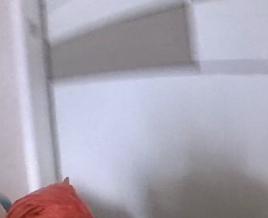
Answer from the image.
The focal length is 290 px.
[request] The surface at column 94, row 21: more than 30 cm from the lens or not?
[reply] Yes
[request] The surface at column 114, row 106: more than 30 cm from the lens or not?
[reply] Yes
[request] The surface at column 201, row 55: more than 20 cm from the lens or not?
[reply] Yes
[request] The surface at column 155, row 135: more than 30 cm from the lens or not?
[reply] Yes
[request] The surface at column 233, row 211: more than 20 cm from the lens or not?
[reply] Yes
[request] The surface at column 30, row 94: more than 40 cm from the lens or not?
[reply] Yes
